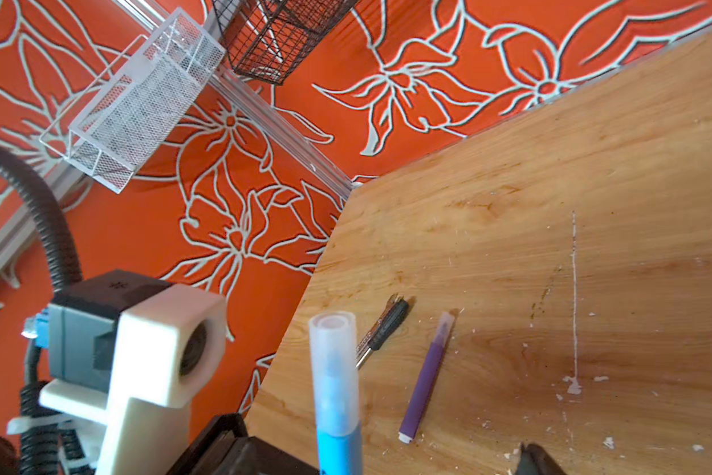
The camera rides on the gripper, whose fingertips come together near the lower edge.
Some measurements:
Prompt: how far are the fingertips from the purple pen at (426, 383)? [cm]
Response: It measures 32.7 cm.

